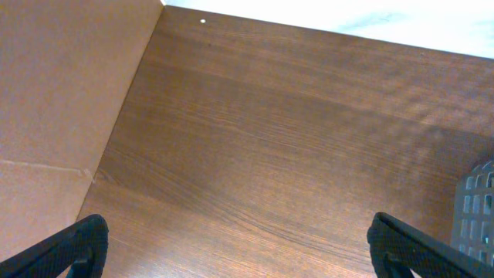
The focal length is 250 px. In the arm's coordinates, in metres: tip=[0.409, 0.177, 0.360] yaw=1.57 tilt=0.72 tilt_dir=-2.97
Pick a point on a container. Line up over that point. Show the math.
Container: pixel (478, 208)
Where the gripper would land: (277, 209)
Gap right in the picture ≈ 0.278 m
Gap up in the picture ≈ 0.003 m
Picture right, in the arm's axes = (cos(yaw), sin(yaw)) = (cos(1.57), sin(1.57)) = (0.001, 1.000)
Picture up, in the arm's axes = (-sin(yaw), cos(yaw)) = (-1.000, 0.001)
Move = gap right × picture right + gap up × picture up = 0.278 × (0.001, 1.000) + 0.003 × (-1.000, 0.001) = (-0.003, 0.278) m
New position = tip + move = (0.409, 0.177) + (-0.003, 0.278) = (0.406, 0.455) m
Length of the move = √((-0.003)² + 0.278²) = 0.278 m
Lined up to begin with (within 0.02 m)? 0.278 ≥ 0.02, so no
